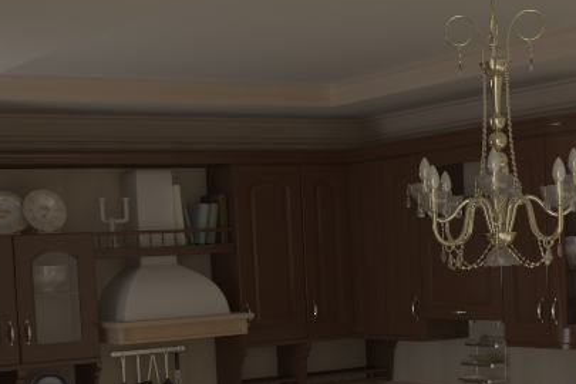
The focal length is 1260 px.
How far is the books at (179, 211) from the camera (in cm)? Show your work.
Opposite edges: (177, 185), (182, 244)
Physical span ≈ 30.7 cm
Apparent span = √((182 - 177)² + (244 - 185)²) = 59 px
Distance from the camera = focal length · physical span / apparent span = 1260 · 30.7 / 59 = 655.6 cm
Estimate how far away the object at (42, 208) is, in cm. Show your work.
Opposite edges: (22, 210), (67, 210)
Physical span ≈ 21.3 cm
Apparent span = 67 - 22 = 45 px
Distance from the camera = focal length · physical span / apparent span = 1260 · 21.3 / 45 = 596.4 cm
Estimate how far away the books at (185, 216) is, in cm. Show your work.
Opposite edges: (178, 186), (192, 242)
Physical span ≈ 29.9 cm
Apparent span = √((192 - 178)² + (242 - 186)²) = 58 px
Distance from the camera = focal length · physical span / apparent span = 1260 · 29.9 / 58 = 649.6 cm
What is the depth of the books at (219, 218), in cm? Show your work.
Opposite edges: (213, 193), (219, 243)
Physical span ≈ 26.1 cm
Apparent span = √((219 - 213)² + (243 - 193)²) = 50 px
Distance from the camera = focal length · physical span / apparent span = 1260 · 26.1 / 50 = 657.7 cm
